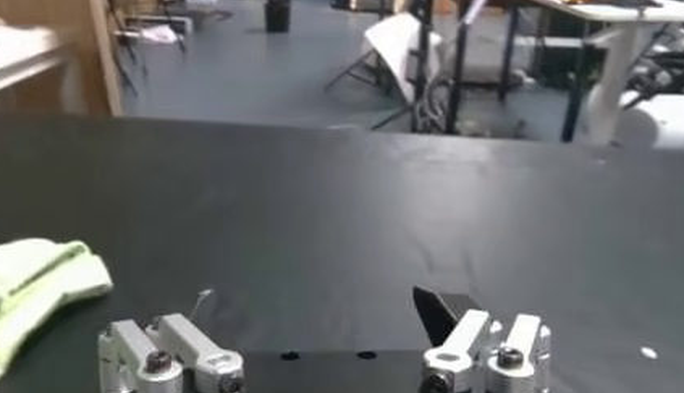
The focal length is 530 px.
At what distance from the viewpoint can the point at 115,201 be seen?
0.449 m

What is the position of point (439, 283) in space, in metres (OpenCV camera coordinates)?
(0.064, 0.059, 0.370)

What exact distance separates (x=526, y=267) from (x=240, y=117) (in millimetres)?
2704

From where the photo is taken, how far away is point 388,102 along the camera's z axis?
3.210 metres

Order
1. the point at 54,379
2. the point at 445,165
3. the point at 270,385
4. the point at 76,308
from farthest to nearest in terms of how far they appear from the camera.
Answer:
the point at 445,165 > the point at 76,308 > the point at 54,379 > the point at 270,385

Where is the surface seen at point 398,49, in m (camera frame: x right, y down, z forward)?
(0.330, -0.880, 3.200)

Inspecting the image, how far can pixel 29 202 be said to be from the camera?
0.440m

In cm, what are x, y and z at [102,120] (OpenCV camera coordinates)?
(-28.9, -9.1, 61.5)

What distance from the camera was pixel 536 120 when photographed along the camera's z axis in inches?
117.24

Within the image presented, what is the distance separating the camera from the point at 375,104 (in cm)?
320.5

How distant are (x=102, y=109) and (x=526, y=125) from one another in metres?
2.339

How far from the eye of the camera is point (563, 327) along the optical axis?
0.338 m

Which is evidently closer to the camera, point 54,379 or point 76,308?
point 54,379

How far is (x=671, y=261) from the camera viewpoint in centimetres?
40.7

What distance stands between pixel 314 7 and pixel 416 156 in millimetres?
6144

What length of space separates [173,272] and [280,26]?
5042mm

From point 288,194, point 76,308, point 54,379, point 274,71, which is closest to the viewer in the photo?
point 54,379

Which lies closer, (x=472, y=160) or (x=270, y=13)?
(x=472, y=160)

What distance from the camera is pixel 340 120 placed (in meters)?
2.935

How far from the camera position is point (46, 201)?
0.444 m

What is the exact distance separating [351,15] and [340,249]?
19.070ft

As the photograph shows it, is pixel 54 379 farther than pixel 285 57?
No

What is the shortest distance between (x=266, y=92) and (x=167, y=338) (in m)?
3.289
